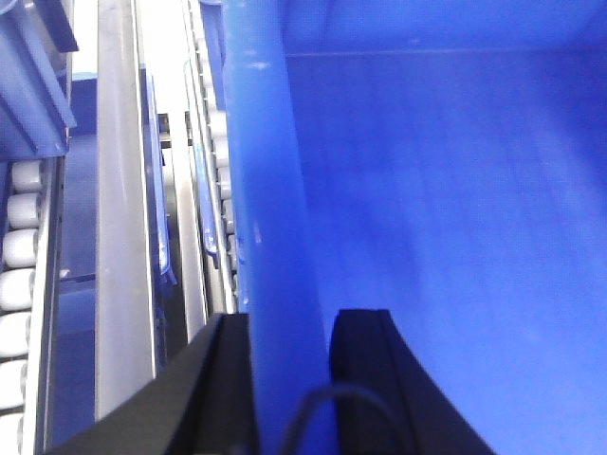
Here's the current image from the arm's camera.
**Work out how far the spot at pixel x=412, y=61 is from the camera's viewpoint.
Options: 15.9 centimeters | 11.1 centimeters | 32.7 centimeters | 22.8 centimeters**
32.7 centimeters

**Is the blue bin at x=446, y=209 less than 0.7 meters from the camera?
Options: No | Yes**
Yes

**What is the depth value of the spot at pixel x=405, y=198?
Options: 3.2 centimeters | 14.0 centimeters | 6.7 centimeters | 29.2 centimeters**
29.2 centimeters

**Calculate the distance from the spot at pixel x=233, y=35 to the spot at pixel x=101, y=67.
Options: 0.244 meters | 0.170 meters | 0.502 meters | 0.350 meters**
0.350 meters

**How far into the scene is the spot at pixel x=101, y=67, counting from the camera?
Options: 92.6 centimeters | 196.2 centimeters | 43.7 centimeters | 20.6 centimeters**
43.7 centimeters

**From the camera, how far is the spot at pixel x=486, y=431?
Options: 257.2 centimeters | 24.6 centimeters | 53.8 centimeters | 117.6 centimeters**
24.6 centimeters

